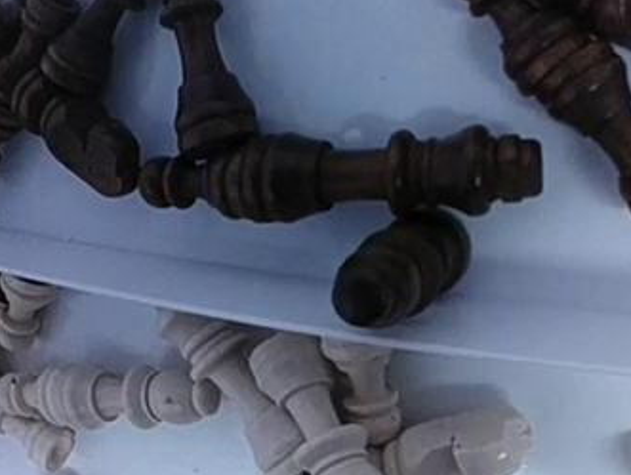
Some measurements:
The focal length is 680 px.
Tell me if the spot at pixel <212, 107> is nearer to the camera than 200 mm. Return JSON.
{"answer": true}
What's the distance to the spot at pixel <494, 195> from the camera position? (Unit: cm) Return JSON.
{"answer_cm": 11.5}
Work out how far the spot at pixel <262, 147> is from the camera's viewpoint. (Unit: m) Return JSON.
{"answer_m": 0.126}
